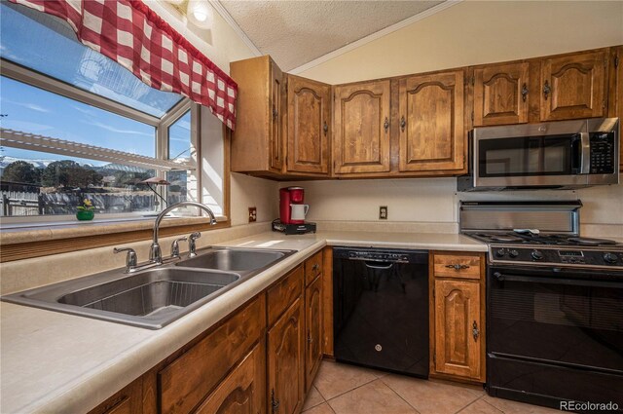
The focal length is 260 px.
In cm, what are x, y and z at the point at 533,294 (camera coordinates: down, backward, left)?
(49, -148, -125)

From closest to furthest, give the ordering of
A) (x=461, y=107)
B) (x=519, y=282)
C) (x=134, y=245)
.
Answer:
(x=134, y=245)
(x=519, y=282)
(x=461, y=107)

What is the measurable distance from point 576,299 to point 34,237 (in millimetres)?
2399

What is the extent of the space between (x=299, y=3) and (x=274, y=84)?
59 centimetres

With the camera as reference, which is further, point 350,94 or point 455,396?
point 350,94

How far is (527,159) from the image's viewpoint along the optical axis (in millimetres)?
1703

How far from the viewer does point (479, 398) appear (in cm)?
156

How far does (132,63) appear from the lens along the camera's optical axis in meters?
1.04

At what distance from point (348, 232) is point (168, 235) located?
1.42m

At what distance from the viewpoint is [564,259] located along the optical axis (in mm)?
1430

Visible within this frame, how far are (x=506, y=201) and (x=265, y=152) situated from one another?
1868 millimetres

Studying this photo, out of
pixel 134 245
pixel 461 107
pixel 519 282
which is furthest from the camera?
pixel 461 107

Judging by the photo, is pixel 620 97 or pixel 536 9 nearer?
pixel 620 97

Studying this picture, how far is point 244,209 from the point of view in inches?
79.1

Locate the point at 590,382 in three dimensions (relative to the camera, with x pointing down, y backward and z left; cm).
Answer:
(94, -141, -149)

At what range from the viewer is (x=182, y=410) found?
58 centimetres

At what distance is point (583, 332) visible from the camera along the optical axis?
55.8 inches

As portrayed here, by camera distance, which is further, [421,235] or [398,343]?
[421,235]

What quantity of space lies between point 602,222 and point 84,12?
312 cm

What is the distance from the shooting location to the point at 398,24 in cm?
226

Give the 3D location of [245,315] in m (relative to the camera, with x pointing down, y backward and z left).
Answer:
(0.35, -0.85, 0.21)

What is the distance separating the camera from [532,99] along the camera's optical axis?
5.74 ft

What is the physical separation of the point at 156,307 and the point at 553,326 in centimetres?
201
